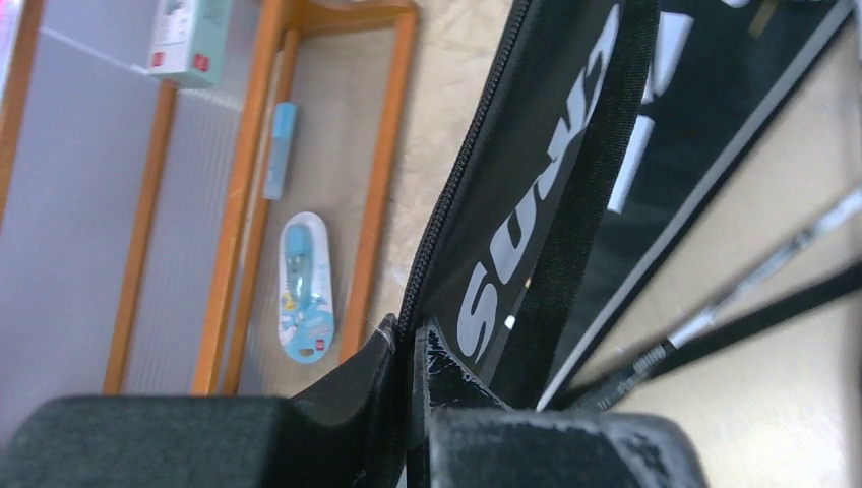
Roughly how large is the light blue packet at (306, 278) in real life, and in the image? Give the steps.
True size: about 17.0 cm
Opposite edges: (306, 211), (306, 363)
Size in pixels = 363 - 211 = 152 px
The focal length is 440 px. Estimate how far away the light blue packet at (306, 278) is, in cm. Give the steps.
Depth = focal length * true size / size in pixels = 440 * 17.0 / 152 = 49.2 cm
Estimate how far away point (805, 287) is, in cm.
31.0
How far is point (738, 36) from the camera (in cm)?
33.6
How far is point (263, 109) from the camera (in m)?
0.362
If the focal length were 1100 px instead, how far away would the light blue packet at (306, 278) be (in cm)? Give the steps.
Depth = focal length * true size / size in pixels = 1100 * 17.0 / 152 = 123.0 cm
